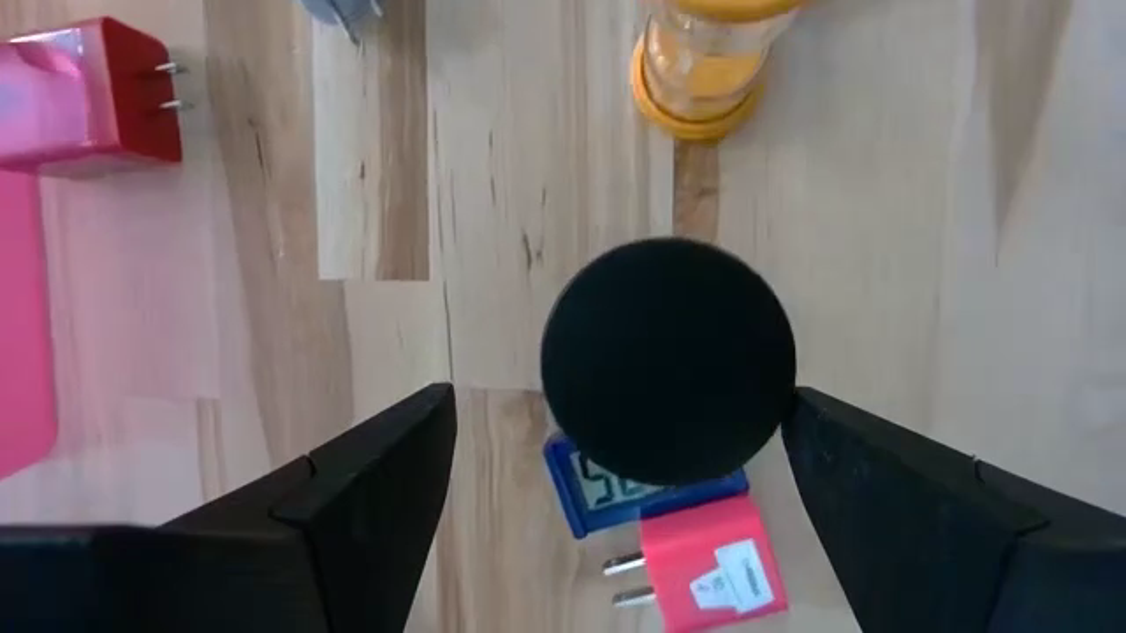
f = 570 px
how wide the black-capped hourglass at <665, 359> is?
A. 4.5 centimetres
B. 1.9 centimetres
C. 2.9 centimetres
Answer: A. 4.5 centimetres
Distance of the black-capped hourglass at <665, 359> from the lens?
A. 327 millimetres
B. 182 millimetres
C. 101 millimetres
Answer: C. 101 millimetres
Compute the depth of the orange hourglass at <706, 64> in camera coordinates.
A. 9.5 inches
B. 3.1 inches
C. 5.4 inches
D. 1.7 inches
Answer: C. 5.4 inches
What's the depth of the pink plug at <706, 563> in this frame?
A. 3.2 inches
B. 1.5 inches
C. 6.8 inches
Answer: C. 6.8 inches
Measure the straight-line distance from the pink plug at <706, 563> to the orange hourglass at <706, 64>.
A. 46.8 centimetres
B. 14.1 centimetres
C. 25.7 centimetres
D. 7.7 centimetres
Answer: B. 14.1 centimetres
